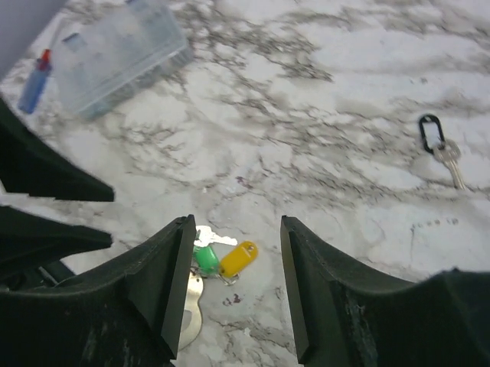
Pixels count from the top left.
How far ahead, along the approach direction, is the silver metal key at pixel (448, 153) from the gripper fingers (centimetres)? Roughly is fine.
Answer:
approx. 15 centimetres
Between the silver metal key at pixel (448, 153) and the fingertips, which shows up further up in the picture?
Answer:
the silver metal key at pixel (448, 153)
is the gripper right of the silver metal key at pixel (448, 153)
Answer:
no
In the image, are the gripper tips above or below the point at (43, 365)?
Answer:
above
